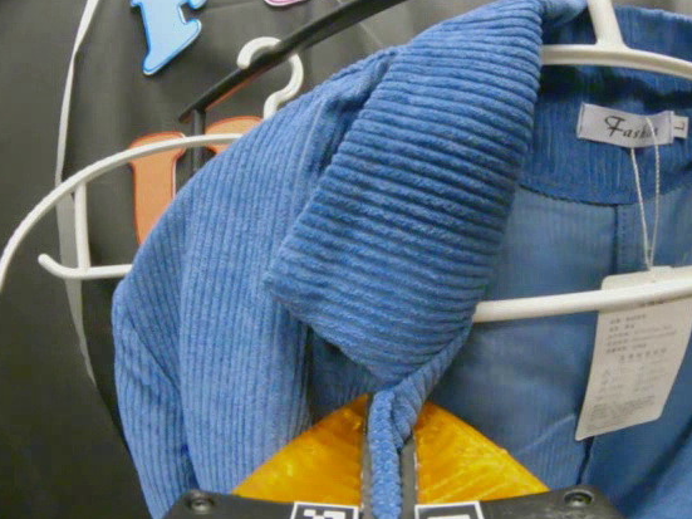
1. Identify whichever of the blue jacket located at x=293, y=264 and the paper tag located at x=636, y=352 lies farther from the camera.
The paper tag.
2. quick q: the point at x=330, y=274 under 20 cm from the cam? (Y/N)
Y.
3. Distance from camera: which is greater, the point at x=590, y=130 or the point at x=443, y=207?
The point at x=590, y=130.
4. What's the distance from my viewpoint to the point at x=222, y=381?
10.9 cm.
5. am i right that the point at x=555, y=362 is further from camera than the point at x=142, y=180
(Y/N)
N.
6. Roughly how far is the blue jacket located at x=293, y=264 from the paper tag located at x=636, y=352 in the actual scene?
13.5 cm.
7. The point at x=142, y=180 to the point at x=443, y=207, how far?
70.7 cm.
